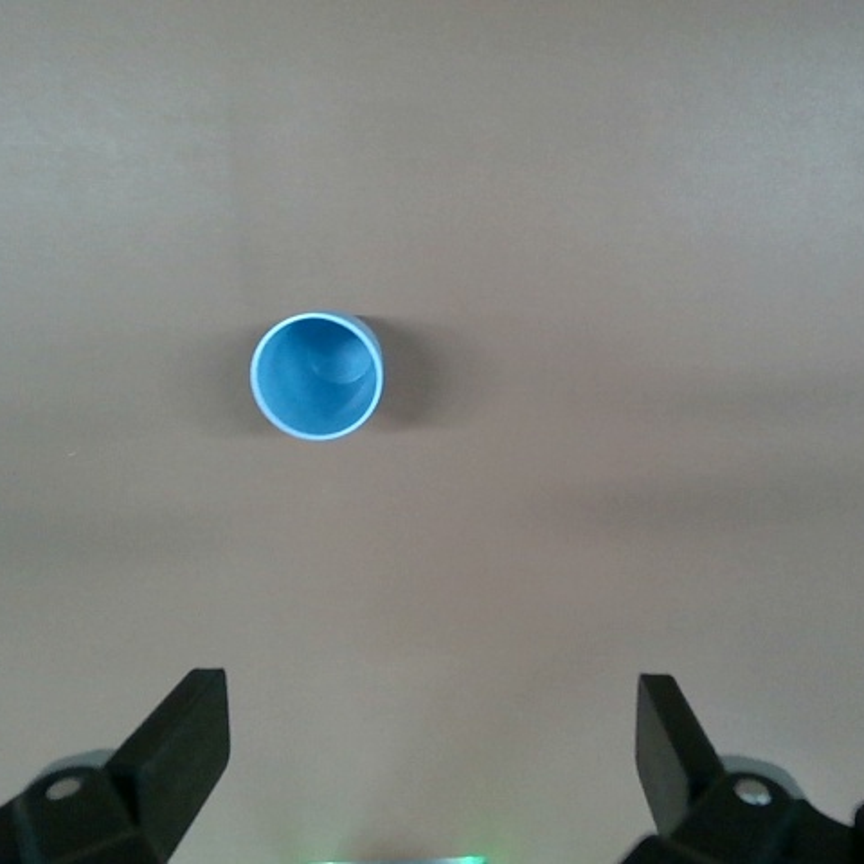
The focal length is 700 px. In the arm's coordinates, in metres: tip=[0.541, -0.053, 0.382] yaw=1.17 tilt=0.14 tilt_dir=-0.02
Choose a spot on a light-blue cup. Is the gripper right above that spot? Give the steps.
Light-blue cup: pixel (319, 364)
Where the gripper would land: (439, 393)
Error right in the image ≈ -0.089 m
Error up in the image ≈ 0.025 m
Image right, in the arm's axes = (cos(yaw), sin(yaw)) = (cos(1.17), sin(1.17)) = (0.390, 0.921)
Image up, in the arm's axes = (-sin(yaw), cos(yaw)) = (-0.921, 0.390)
Move = error right * image right + error up * image up = -0.089 * (0.390, 0.921) + 0.025 * (-0.921, 0.390) = (-0.058, -0.072) m
New position = tip + move = (0.541, -0.053) + (-0.058, -0.072) = (0.483, -0.125) m
Distance to move = sqrt((-0.058)^2 + (-0.072)^2) = 0.092 m
Lined up (within 0.02 m)? 0.092 >= 0.02, so no
